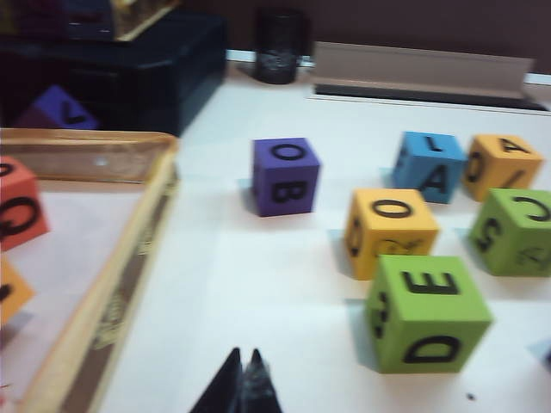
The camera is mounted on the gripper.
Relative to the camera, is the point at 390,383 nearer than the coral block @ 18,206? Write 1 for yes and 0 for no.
1
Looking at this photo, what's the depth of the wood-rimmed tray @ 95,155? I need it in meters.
Estimated at 0.352 meters.
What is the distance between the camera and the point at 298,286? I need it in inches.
Estimated at 11.2 inches.
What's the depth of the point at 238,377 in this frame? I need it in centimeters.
Looks like 8.5 centimeters.
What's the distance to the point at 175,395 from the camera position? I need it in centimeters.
Roughly 21.4 centimeters from the viewpoint.
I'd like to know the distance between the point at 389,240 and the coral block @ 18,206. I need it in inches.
About 10.5 inches apart.
